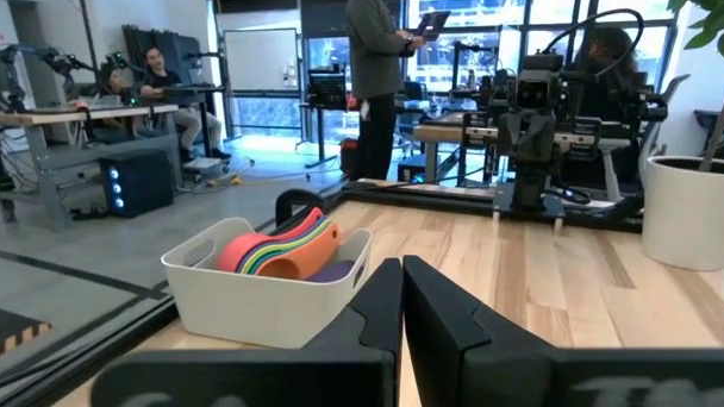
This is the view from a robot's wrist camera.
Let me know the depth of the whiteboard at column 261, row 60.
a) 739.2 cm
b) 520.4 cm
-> b
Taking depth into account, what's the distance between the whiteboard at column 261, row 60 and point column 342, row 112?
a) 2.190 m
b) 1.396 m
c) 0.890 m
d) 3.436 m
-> b
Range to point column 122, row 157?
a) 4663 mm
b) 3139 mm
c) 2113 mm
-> b
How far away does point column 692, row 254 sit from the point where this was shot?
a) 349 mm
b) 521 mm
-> b
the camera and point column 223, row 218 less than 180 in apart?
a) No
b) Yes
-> b
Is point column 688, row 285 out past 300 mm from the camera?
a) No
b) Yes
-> b
